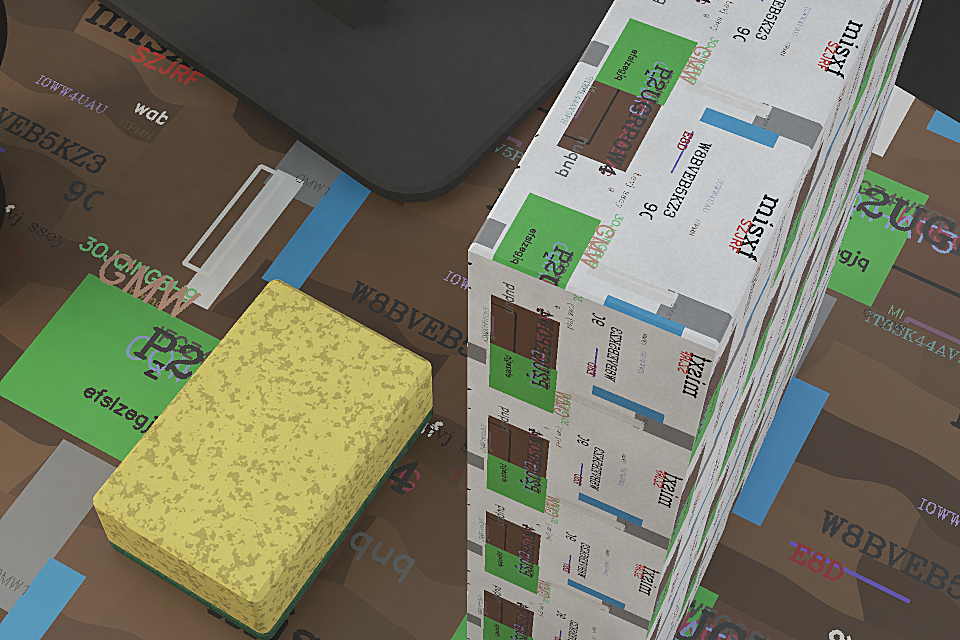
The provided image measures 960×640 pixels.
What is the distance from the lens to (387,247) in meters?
0.686

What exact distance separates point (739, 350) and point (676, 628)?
225 millimetres

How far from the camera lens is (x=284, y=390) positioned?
0.608 m

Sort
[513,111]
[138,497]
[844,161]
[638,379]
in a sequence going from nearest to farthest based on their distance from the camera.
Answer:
[638,379] → [844,161] → [138,497] → [513,111]

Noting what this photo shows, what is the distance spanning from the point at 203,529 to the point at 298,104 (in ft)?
0.681

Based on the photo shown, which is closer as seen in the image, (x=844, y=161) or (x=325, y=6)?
(x=844, y=161)

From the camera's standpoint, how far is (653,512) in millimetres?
396

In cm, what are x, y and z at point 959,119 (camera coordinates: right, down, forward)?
(15.7, -6.5, 56.1)

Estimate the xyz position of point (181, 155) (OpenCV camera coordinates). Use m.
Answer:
(-0.123, -0.068, 0.709)

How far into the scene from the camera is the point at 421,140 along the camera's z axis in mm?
701

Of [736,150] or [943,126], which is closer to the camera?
[736,150]

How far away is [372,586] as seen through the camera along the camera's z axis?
610 mm

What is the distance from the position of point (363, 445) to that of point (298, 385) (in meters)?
0.034

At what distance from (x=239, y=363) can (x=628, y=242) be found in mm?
297

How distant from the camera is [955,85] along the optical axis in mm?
551

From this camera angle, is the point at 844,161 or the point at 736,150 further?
the point at 844,161

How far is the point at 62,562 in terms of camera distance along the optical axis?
614mm

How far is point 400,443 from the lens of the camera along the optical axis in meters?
0.624

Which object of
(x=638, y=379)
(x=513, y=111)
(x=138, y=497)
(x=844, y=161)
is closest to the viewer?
(x=638, y=379)

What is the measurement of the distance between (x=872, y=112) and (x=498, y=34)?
26.9 centimetres

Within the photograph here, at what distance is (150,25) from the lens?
0.733 meters

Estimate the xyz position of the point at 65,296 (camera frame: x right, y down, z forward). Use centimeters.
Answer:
(-16.2, -0.9, 67.3)

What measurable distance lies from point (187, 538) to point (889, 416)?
0.265 m
